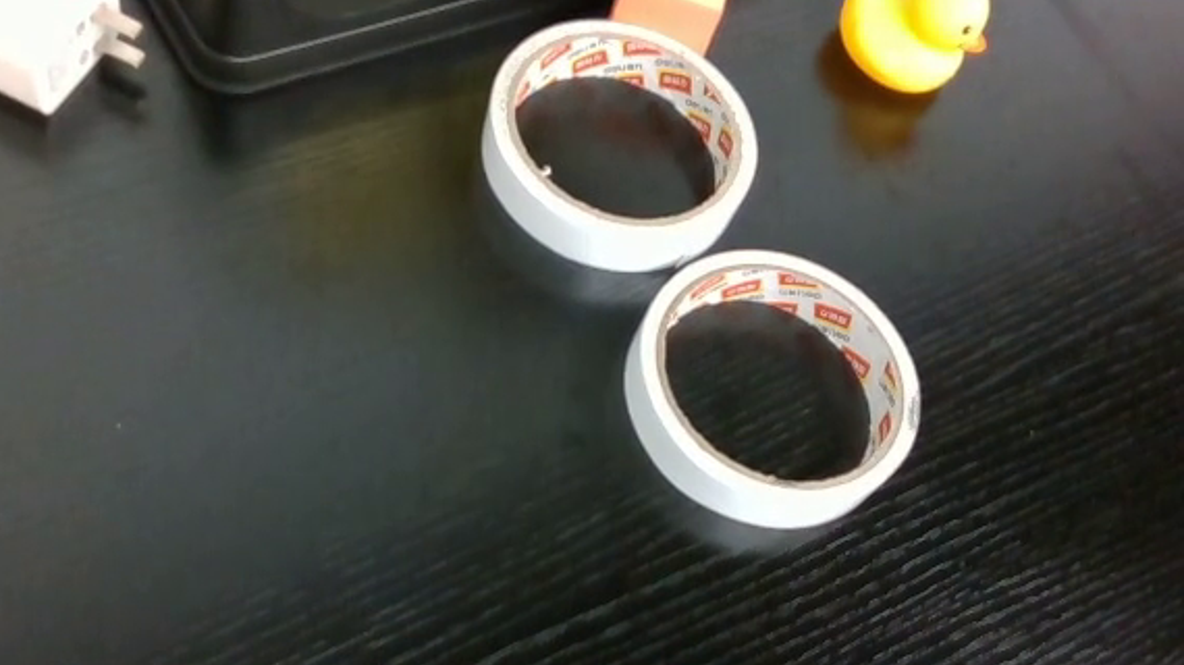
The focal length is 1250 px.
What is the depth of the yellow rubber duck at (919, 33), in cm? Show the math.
True size ≈ 5.3 cm
Edges: (840, 33), (983, 33)
Size in pixels = 983 - 840 = 143 px
Depth = focal length × true size / size in pixels = 1250 × 5.3 / 143 = 46.3 cm
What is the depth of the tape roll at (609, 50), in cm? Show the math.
True size ≈ 9.3 cm
Edges: (487, 121), (752, 174)
Size in pixels = √((752 - 487)² + (174 - 121)²) = 270 px
Depth = focal length × true size / size in pixels = 1250 × 9.3 / 270 = 43.1 cm
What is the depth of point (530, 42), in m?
0.440
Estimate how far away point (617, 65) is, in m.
0.461
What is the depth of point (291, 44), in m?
0.429
